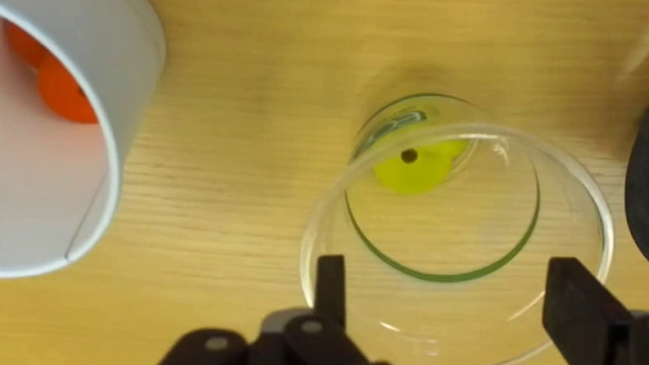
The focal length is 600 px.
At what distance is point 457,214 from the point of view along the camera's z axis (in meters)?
0.297

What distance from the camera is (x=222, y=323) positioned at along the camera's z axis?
1.118ft

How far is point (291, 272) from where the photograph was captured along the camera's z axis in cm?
32.1

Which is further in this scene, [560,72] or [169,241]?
[169,241]

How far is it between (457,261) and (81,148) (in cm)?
18.7

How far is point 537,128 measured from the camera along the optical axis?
0.905 ft

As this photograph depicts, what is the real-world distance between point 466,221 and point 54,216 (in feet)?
0.618

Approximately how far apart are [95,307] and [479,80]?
23.9 cm

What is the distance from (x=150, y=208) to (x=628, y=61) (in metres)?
0.233

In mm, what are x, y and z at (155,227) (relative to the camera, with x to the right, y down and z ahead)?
(-87, 24, 310)

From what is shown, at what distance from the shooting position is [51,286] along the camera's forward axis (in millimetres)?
331

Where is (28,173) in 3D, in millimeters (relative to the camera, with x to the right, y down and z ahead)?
(-105, -3, 216)

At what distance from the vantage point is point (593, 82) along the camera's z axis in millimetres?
264

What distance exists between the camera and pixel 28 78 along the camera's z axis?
246mm

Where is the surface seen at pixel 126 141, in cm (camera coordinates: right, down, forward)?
(-5.7, -1.2, 17.5)

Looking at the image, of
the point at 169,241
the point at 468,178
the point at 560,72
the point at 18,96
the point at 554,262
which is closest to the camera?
the point at 554,262

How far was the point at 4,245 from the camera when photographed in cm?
18.9

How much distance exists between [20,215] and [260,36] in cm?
11.9

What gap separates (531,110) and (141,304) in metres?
0.230

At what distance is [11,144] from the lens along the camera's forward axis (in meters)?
0.222

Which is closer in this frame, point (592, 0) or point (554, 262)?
point (554, 262)

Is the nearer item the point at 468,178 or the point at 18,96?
the point at 18,96

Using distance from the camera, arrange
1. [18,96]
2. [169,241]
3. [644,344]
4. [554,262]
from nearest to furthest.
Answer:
1. [644,344]
2. [554,262]
3. [18,96]
4. [169,241]
